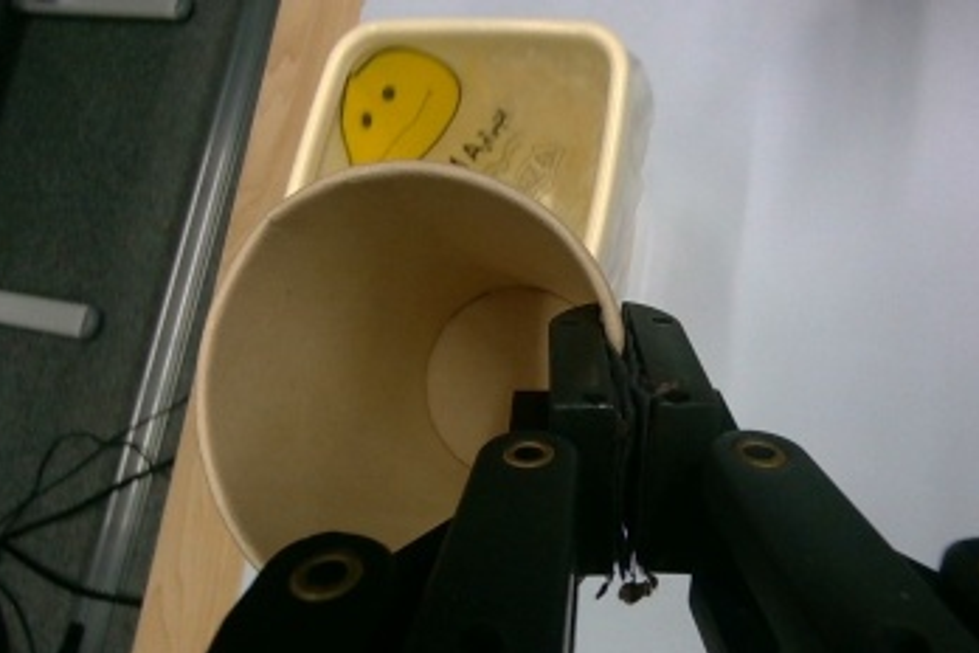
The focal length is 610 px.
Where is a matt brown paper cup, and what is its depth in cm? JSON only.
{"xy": [403, 277], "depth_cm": 16.0}
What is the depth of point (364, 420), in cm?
16.4
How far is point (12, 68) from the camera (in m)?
1.641
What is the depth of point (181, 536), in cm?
47.9
